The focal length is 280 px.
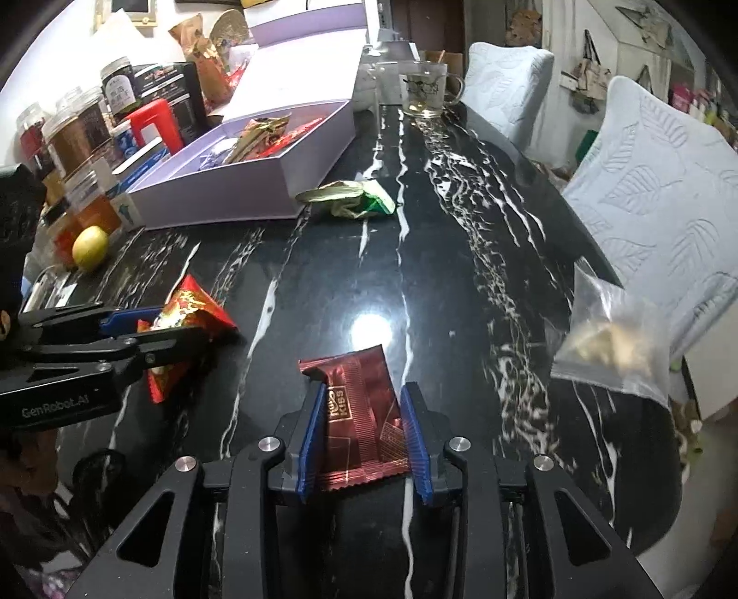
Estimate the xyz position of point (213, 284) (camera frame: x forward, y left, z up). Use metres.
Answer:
(0.188, 0.110, 0.022)

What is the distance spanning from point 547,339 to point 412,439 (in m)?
0.104

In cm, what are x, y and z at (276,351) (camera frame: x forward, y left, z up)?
(15.0, 4.8, -2.0)

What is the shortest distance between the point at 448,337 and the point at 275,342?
9.4 centimetres

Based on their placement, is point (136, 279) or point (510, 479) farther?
point (136, 279)

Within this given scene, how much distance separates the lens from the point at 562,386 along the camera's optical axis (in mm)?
119

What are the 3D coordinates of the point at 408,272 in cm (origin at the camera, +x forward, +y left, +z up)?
(17.6, -2.8, 2.7)

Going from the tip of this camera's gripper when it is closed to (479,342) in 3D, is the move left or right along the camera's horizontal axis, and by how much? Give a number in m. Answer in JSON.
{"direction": "right", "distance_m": 0.060}

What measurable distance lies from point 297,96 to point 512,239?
1.180 feet

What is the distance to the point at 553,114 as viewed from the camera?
1.208 m

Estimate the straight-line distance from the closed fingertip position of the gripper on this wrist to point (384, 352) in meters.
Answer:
0.025

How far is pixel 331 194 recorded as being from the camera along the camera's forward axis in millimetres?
204

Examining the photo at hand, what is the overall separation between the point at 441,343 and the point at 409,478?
0.230ft

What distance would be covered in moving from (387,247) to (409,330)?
69mm

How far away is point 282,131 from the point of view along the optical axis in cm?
30.5

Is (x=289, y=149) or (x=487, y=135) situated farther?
(x=487, y=135)

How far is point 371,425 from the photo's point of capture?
0.111 m

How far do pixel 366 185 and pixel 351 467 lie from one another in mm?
201

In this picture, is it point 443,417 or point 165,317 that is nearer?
point 443,417

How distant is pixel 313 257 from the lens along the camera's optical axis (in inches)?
7.60

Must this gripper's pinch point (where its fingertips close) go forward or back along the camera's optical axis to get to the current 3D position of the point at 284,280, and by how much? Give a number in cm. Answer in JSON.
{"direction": "forward", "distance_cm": 5.3}

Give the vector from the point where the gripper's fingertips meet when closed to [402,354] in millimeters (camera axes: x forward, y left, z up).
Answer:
(13, -19, 16)

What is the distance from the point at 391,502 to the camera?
10.0 cm

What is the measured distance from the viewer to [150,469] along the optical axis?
10.8 centimetres

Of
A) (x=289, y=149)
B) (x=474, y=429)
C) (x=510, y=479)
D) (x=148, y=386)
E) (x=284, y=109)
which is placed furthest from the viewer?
(x=284, y=109)

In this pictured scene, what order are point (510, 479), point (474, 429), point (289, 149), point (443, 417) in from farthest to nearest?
point (289, 149)
point (474, 429)
point (443, 417)
point (510, 479)

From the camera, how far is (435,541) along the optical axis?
0.087 m
